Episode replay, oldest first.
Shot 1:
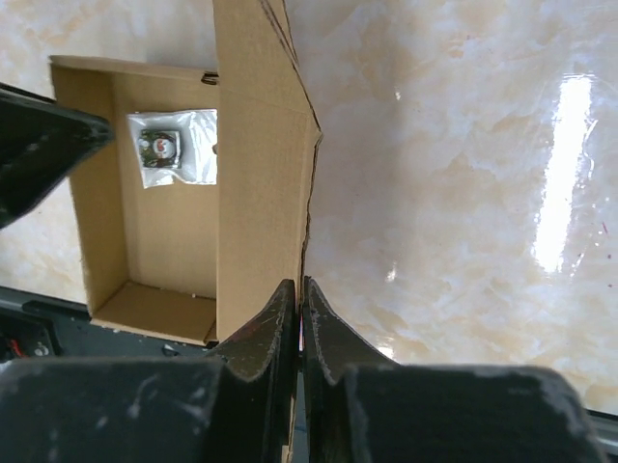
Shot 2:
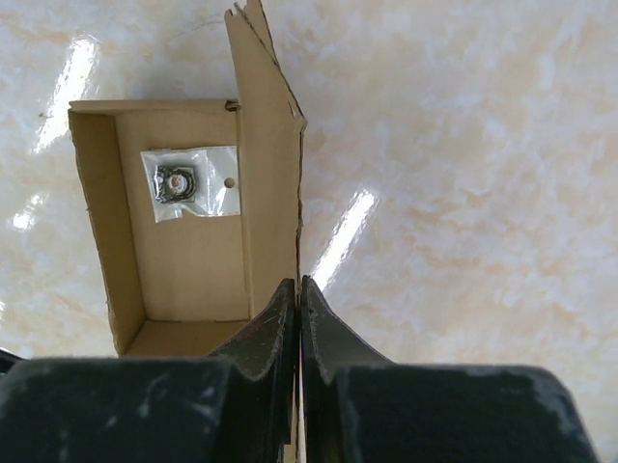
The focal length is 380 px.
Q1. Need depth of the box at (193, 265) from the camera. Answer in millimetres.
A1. That's 302 millimeters.

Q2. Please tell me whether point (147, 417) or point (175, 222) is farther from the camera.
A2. Point (175, 222) is farther.

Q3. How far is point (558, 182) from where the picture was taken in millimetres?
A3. It's roughly 312 millimeters from the lens.

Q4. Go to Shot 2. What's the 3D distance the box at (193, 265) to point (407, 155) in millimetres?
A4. They're about 191 millimeters apart.

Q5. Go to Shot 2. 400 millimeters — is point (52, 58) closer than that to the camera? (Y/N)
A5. Y

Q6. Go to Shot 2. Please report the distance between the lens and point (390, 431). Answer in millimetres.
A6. Around 30 millimeters.

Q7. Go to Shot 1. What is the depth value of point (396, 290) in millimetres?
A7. 259 millimeters.

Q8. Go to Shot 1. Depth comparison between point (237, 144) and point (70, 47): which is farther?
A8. Point (70, 47) is the farther one.

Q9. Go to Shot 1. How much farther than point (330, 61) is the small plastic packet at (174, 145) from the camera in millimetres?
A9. 36 millimeters farther.

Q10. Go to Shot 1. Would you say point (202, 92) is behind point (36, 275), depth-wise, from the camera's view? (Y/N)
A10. N

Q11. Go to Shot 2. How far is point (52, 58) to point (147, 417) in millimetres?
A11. Just about 321 millimeters.

